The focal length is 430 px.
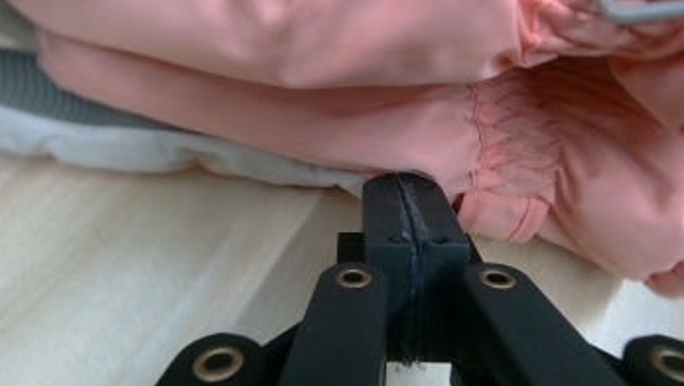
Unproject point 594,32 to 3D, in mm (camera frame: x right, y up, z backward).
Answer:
(44, 28, -71)

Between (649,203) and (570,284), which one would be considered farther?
(570,284)

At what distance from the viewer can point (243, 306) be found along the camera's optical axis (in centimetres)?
11.2

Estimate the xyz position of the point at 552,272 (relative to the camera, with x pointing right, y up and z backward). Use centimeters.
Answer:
(6.1, -2.3, -12.2)

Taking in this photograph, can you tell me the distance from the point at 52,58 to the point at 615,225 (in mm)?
138

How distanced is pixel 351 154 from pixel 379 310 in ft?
0.133

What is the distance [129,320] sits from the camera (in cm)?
10.9

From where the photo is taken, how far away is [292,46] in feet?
0.285

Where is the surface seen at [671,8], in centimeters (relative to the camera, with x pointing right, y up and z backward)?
(4.9, 2.8, -6.1)

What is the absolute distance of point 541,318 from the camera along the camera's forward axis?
61 mm

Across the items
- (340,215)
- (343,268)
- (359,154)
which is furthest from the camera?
(340,215)

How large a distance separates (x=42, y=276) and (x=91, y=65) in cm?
5.5

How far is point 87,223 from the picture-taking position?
0.388 feet

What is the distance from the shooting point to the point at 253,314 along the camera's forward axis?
11.2 cm

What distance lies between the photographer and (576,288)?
0.400 ft

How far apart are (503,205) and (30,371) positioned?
0.115 metres

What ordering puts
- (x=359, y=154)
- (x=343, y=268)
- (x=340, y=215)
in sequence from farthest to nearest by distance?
(x=340, y=215), (x=359, y=154), (x=343, y=268)

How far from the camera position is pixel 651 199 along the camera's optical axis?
0.291ft

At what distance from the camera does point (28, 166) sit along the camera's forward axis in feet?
0.402

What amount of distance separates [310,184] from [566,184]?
0.069 meters

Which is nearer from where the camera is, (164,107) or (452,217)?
(452,217)

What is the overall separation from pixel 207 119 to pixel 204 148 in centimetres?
1.0

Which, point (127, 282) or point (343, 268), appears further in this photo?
point (127, 282)
